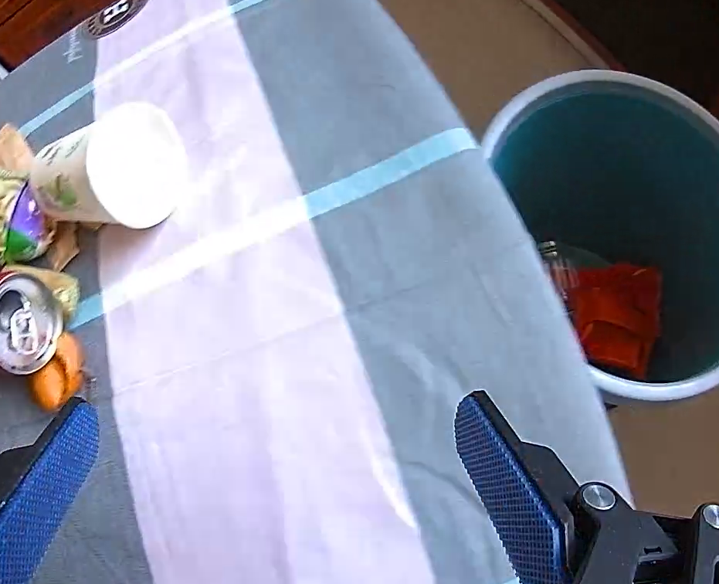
Operator: Estimate depth: the point at (569, 144).
Options: 58.9 cm | 158.4 cm | 35.9 cm | 96.6 cm
Robot: 35.9 cm
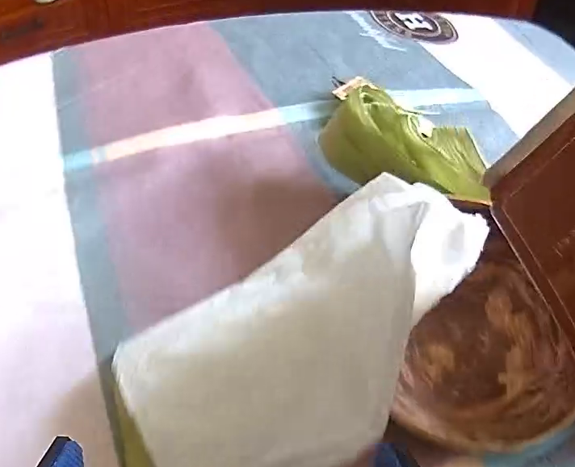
Operator: Estimate depth: the point at (114, 446).
Options: 7.5 cm | 15.4 cm | 10.7 cm
Robot: 15.4 cm
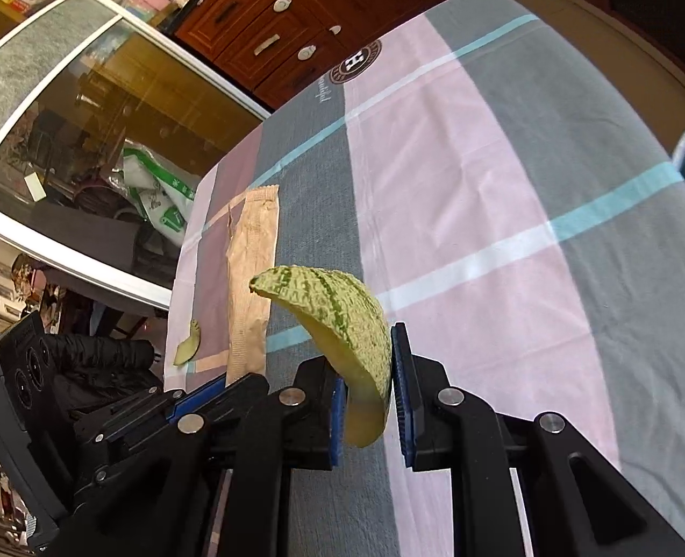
Operator: Estimate depth: the point at (358, 423).
Options: 5.2 cm | 2.4 cm | 1.1 cm | 11.2 cm
Robot: 11.2 cm
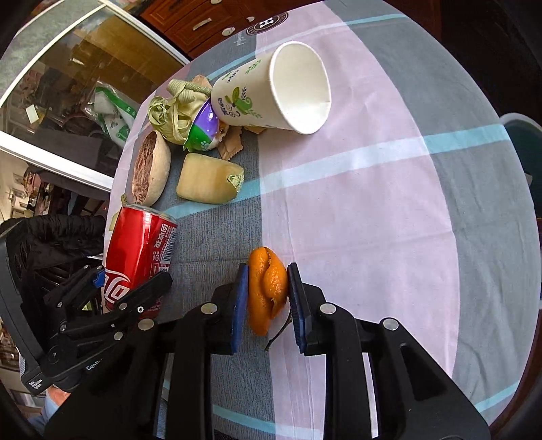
Operator: Estimate depth: the point at (128, 263).
Options: 28.0 cm | 55.1 cm | 108.4 cm | 14.2 cm
Robot: 14.2 cm
